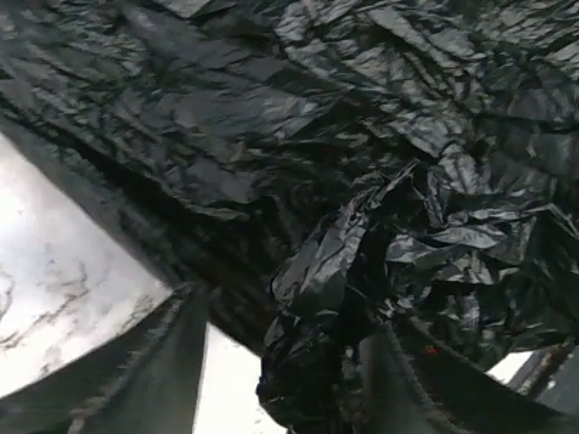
Of the surface at x=407, y=398 and the surface at x=422, y=202, the more distant from the viewpoint is the surface at x=422, y=202.
The image puts the surface at x=118, y=280 at a depth of 0.256 m.
The straight-line distance between the surface at x=407, y=398 and the surface at x=118, y=280 is 0.197 m.
The depth of the surface at x=68, y=255 is 0.247 m.
The camera's distance to the surface at x=420, y=53 comes out to 0.137 m.
From the lens, the surface at x=326, y=113 is about 0.143 m away.
A straight line from the surface at x=422, y=202 to the surface at x=420, y=53 would be 0.034 m long.
